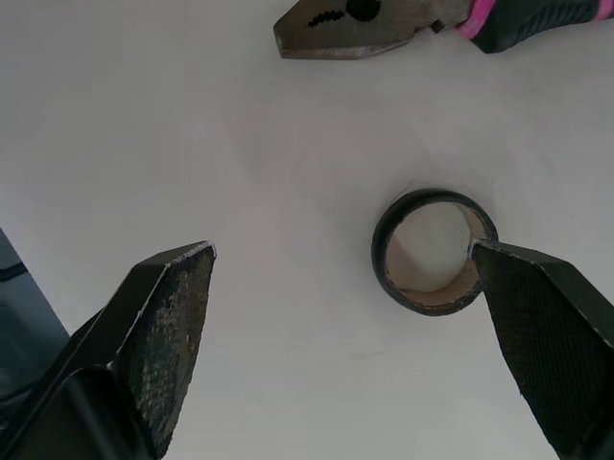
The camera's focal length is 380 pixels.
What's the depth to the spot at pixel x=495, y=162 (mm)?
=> 126 mm
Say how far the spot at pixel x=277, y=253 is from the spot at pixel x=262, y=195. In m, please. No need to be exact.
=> 0.02 m
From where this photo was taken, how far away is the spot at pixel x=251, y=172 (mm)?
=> 123 mm
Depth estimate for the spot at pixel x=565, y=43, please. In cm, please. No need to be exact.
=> 12 cm
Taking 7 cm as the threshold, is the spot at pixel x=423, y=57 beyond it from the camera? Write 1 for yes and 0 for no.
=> 1
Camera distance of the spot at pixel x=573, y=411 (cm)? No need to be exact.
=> 6 cm
